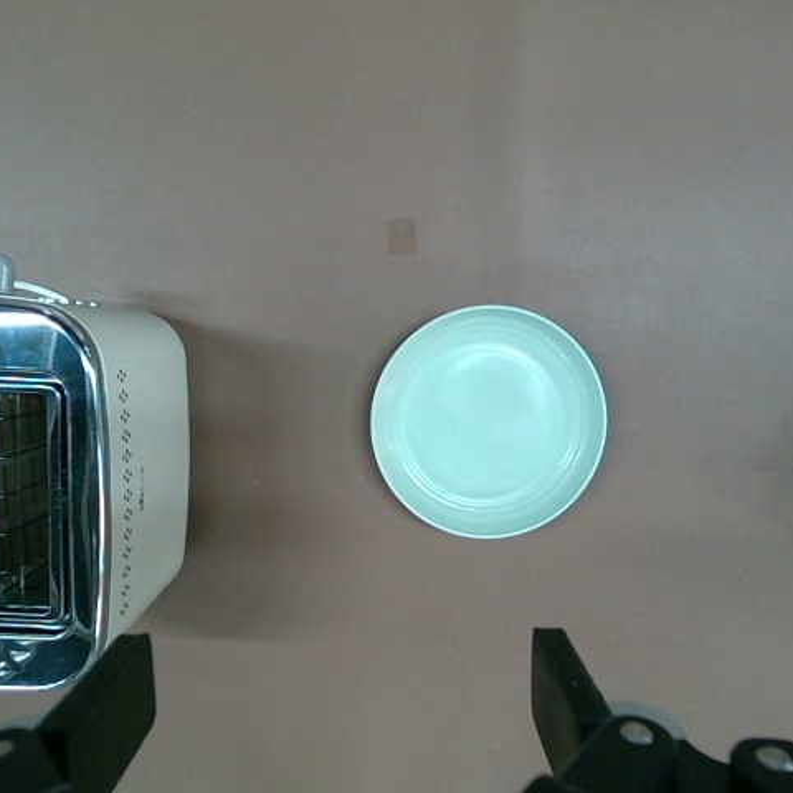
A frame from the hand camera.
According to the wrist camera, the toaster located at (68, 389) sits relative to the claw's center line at 5 cm up.
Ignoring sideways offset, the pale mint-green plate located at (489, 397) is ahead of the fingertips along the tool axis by 39 cm.
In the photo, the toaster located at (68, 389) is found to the left of the gripper.
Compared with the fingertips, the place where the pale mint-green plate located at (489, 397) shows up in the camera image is higher.
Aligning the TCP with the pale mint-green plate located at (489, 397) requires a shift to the right.
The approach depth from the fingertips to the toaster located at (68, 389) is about 22 cm.
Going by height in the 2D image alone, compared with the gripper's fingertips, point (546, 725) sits lower.
